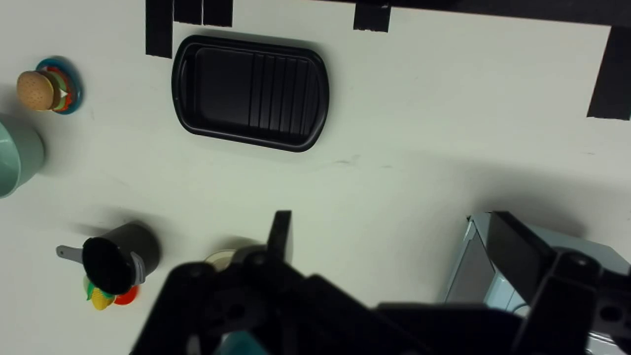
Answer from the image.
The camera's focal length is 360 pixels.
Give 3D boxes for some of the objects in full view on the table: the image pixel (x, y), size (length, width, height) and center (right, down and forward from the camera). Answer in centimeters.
1. black baking tray: [268, 95], [24.5, 15.0, 2.7], [-10.1, -13.1, 56.5] cm

